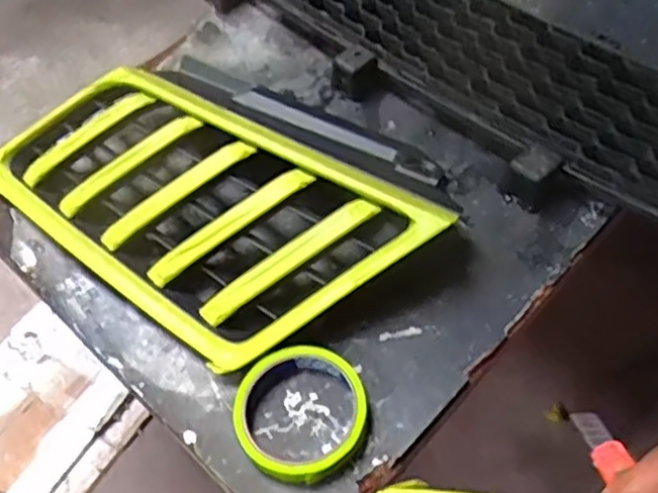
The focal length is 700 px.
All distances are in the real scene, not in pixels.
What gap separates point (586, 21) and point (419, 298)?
0.379 metres

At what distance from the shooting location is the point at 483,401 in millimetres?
876

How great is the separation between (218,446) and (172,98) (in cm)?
31.0

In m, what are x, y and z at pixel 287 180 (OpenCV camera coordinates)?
(-0.034, -0.054, 0.570)

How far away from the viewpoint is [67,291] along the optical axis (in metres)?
0.578

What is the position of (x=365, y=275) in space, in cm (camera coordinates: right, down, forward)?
(2.6, 2.1, 50.8)

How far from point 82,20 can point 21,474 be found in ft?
3.258

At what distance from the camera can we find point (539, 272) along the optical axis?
21.60 inches

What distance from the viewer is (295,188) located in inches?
22.15

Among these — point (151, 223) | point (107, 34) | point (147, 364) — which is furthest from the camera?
point (107, 34)

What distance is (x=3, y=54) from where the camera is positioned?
1.445 meters

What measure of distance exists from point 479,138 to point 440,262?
129mm

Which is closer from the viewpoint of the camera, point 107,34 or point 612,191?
point 612,191

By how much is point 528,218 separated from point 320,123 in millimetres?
205

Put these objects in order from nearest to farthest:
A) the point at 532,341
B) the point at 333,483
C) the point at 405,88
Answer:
the point at 333,483 → the point at 405,88 → the point at 532,341

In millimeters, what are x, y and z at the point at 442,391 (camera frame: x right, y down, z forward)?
(81, 104, 502)

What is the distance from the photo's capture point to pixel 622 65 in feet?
2.137

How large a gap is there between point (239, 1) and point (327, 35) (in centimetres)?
12.8

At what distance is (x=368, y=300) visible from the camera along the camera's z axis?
541 millimetres

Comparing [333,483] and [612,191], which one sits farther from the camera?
[612,191]

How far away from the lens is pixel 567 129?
1.973ft

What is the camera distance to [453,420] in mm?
880

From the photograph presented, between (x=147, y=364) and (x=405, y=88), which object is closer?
(x=147, y=364)
